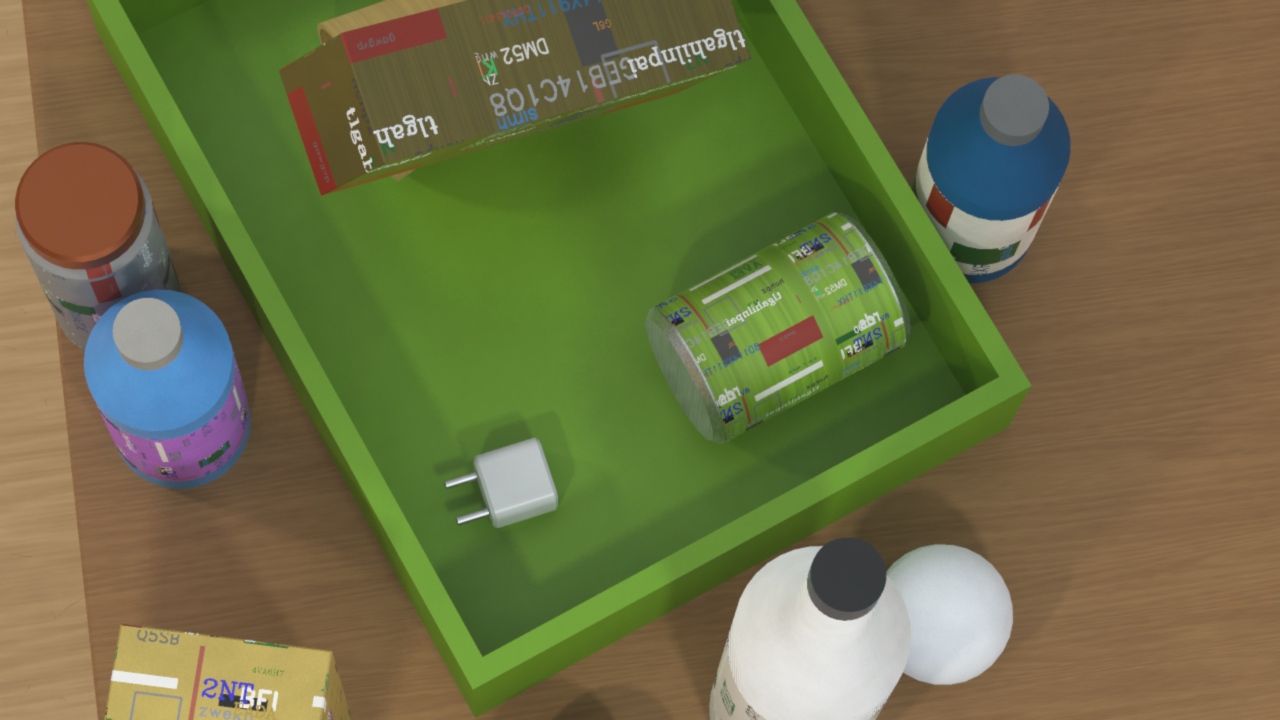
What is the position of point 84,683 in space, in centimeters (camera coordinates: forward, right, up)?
(228.7, -39.2, -22.8)

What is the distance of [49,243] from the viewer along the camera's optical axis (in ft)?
4.767

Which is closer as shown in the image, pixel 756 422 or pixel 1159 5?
pixel 756 422

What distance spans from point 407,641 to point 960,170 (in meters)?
0.348

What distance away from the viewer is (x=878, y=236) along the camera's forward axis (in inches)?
63.40

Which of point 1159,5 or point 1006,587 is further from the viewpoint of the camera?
point 1159,5

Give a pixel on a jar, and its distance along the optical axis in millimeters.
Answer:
(90, 234), 1455 millimeters

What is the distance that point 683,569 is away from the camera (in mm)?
1501

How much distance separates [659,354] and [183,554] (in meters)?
0.250

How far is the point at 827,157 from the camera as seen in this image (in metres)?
1.626

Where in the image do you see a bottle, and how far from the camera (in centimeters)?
[168,388], 146.2 centimeters

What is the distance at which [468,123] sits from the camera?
4.806ft

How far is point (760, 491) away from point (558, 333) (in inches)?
5.02

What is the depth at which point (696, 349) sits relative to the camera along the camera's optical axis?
152.9 centimetres

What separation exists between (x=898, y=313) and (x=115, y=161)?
1.235 ft

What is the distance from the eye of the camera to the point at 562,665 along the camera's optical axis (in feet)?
5.084

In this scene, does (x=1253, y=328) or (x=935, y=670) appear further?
(x=1253, y=328)

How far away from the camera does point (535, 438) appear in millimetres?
1567

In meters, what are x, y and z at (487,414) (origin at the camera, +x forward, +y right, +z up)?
(1.593, -0.075, -0.027)
